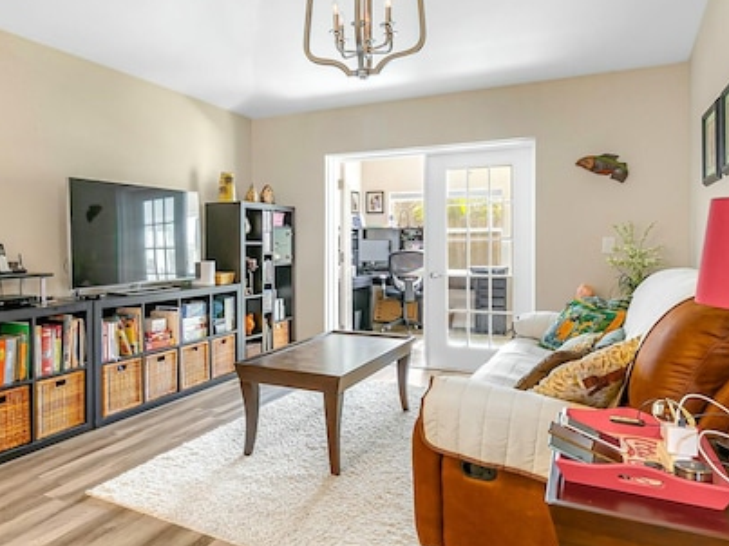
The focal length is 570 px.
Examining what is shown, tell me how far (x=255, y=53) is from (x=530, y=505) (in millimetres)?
3262

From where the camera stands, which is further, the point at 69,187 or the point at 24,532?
the point at 69,187

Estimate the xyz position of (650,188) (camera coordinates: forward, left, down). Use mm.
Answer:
(4489, -2067, -631)

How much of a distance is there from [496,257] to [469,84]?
1484mm

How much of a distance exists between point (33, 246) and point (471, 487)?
297 centimetres

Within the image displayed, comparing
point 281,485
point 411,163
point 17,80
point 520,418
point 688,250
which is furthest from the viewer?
point 411,163

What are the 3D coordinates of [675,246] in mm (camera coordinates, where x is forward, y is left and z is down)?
(4443, -2203, -202)

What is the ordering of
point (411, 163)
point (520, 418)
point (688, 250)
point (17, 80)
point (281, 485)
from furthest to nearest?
point (411, 163)
point (688, 250)
point (17, 80)
point (281, 485)
point (520, 418)

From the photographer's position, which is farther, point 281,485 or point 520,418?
point 281,485

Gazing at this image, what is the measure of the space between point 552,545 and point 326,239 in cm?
386

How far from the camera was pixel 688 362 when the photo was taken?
5.94 ft

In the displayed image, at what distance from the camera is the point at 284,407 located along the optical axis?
390cm

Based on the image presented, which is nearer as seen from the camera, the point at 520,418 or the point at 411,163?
the point at 520,418

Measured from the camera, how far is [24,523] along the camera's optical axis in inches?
89.9

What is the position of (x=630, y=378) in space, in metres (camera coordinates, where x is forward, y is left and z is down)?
(2.09, -0.88, 0.35)

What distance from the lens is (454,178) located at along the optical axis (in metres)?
5.16

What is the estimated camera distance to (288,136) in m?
5.58

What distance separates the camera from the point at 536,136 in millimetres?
4748

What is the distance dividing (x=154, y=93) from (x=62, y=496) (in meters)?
3.12

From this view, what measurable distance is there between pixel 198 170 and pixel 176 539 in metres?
3.41

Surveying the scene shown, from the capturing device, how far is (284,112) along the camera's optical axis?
5507 mm

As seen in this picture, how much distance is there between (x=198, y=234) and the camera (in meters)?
4.66

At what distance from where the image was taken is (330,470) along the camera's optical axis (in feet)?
9.52
